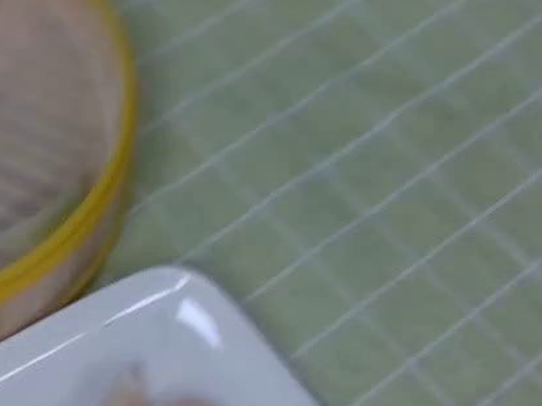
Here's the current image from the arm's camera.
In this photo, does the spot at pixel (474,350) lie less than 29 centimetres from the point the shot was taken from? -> no
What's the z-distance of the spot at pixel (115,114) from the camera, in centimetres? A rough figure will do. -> around 60 centimetres
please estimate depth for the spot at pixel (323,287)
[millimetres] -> around 633 millimetres
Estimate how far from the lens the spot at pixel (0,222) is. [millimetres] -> around 587 millimetres
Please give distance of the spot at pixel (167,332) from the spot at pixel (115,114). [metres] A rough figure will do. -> around 0.11 metres
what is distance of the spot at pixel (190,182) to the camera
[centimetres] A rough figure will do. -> around 66 centimetres
